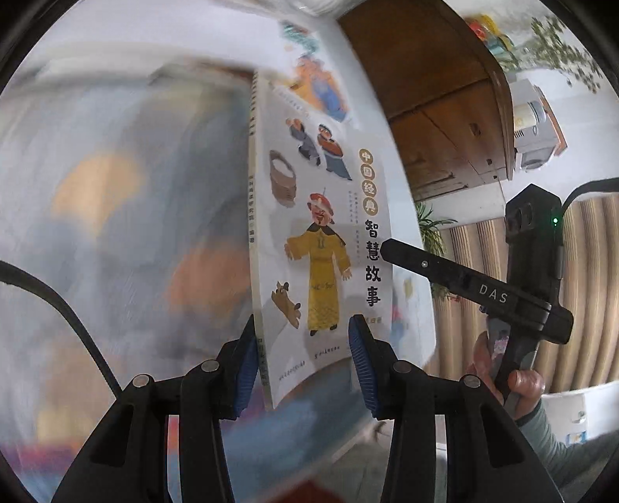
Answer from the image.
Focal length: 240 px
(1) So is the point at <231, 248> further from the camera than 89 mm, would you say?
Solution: Yes.
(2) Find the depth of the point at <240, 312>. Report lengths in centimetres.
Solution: 13.5 cm.
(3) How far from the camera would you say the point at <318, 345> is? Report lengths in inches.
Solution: 6.5 in.
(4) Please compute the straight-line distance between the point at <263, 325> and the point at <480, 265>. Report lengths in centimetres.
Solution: 170.0 cm.
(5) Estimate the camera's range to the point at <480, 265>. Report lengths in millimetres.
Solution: 1335 mm.
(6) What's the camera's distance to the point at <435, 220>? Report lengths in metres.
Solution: 1.470 m.
